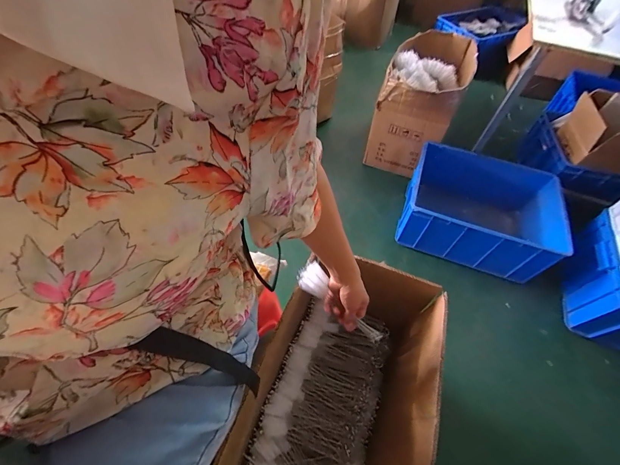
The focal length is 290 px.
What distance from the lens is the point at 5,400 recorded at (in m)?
0.25

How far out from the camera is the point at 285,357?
0.72m

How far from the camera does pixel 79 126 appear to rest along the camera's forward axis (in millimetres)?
124

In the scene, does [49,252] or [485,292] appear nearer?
[49,252]

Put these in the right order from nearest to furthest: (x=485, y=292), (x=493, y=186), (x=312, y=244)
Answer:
(x=312, y=244) → (x=485, y=292) → (x=493, y=186)

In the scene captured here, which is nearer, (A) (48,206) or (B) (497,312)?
(A) (48,206)

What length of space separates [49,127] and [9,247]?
63mm

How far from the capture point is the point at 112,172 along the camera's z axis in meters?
0.14

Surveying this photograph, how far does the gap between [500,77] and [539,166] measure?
100.8 centimetres

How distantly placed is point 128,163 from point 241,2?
88 mm

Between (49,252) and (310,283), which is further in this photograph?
(310,283)

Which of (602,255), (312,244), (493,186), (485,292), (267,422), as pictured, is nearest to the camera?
(312,244)

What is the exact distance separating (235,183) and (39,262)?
0.11 m

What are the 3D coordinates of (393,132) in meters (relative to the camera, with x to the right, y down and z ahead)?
(0.365, -0.440, 1.283)

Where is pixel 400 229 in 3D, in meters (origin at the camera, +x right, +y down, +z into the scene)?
(0.359, -0.013, 1.157)

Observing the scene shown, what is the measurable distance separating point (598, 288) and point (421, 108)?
33.32 inches

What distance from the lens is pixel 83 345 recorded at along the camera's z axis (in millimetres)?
180

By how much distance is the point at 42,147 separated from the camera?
125mm

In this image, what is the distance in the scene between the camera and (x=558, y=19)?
3.115ft

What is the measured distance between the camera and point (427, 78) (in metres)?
1.21

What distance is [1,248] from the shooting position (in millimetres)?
138

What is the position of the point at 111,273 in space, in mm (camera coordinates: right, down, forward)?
(-109, 23, 160)

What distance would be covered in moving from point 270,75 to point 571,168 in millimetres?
1557
